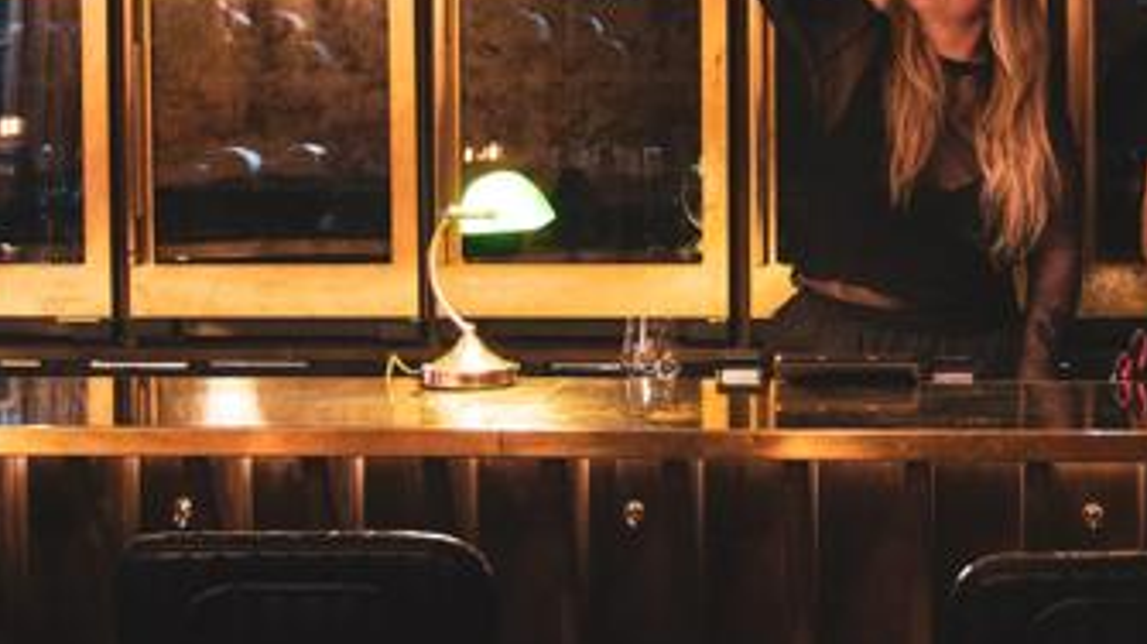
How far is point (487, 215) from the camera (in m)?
3.121
